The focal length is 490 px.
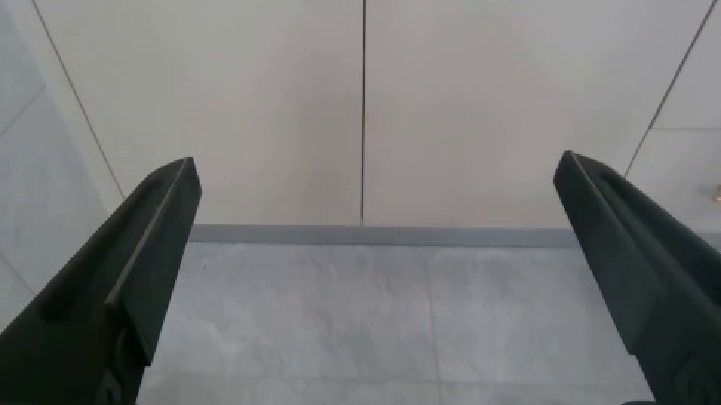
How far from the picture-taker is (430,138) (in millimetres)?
709

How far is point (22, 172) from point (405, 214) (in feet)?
1.853

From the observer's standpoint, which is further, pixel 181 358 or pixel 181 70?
pixel 181 358

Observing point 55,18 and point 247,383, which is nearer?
point 55,18

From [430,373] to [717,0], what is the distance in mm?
636

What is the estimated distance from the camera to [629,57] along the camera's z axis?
609 millimetres

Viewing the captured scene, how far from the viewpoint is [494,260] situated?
3.116 feet

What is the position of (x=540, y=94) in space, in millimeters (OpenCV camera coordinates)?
(241, -146, 649)

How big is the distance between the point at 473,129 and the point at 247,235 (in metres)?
0.497

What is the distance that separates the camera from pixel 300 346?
822 millimetres

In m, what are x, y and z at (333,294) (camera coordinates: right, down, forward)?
(-0.052, 0.169, 0.896)

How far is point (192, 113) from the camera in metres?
0.668

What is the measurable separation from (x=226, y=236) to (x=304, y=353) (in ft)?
0.961

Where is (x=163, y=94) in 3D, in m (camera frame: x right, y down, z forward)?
(-0.269, -0.148, 0.642)

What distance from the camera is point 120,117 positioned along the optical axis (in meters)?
0.669

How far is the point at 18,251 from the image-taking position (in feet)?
1.913

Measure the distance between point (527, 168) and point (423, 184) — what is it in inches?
6.36

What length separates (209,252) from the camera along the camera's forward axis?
3.136 ft

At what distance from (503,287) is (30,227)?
76.6 centimetres

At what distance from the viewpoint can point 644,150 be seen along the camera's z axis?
2.375 feet
